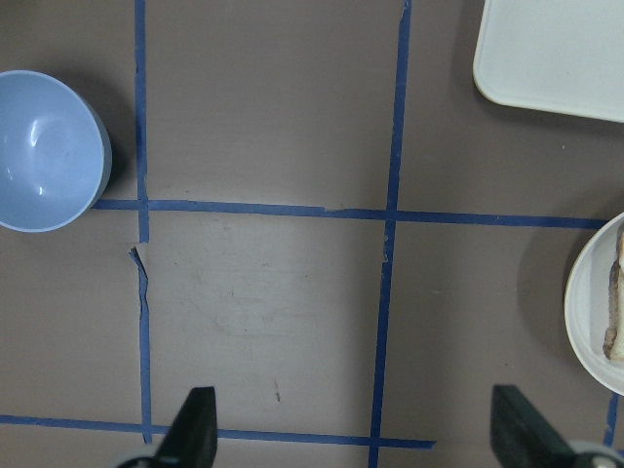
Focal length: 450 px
Q: If you stood in front of the camera looking at it, would the plate located at (586, 304) be on your right?
A: no
Q: For the plate located at (586, 304) to come early in a sideways sweep across the picture, which side should the sweep start on, right or left?
A: right
